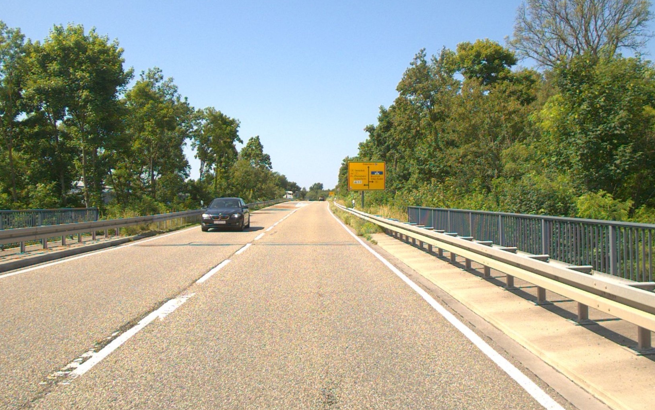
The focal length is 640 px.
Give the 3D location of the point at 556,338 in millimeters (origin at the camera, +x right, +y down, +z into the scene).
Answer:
(2278, 1264, 6427)

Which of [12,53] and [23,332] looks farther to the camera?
[12,53]

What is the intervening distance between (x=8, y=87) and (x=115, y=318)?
40092 millimetres

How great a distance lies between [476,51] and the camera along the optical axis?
48497 mm

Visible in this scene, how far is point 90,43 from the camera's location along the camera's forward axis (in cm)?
3674

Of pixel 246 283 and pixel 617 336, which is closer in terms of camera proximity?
pixel 617 336

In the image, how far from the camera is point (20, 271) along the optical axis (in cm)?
1275

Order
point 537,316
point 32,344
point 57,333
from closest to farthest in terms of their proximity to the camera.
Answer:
point 32,344, point 57,333, point 537,316

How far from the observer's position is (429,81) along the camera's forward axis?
48.9 m

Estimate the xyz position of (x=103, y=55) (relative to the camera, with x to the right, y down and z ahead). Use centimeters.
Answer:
(-1317, -832, 3758)

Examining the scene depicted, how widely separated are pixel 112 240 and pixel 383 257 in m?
9.94

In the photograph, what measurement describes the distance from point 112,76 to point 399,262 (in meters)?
26.5

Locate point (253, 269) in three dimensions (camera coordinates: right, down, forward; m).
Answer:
(-1.48, 1.24, 12.91)

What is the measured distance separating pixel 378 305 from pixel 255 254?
804 cm

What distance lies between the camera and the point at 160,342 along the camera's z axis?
21.3 ft

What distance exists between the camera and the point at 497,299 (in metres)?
8.81

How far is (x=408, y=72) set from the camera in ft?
155

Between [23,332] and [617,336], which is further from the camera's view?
[23,332]

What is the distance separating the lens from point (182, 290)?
1008 cm

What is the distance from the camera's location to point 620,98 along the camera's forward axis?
2567 centimetres

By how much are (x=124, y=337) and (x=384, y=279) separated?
18.9 ft

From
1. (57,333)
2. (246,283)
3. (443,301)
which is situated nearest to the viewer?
(57,333)

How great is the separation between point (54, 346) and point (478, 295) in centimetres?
567
